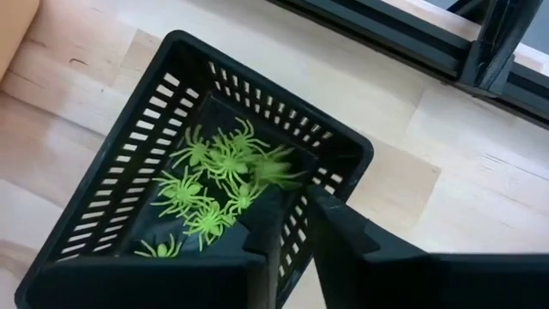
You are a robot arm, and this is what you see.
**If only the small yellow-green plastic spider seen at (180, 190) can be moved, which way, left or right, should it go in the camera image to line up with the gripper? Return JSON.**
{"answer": "right"}

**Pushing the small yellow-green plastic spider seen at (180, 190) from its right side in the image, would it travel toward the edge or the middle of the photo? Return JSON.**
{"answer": "the edge"}

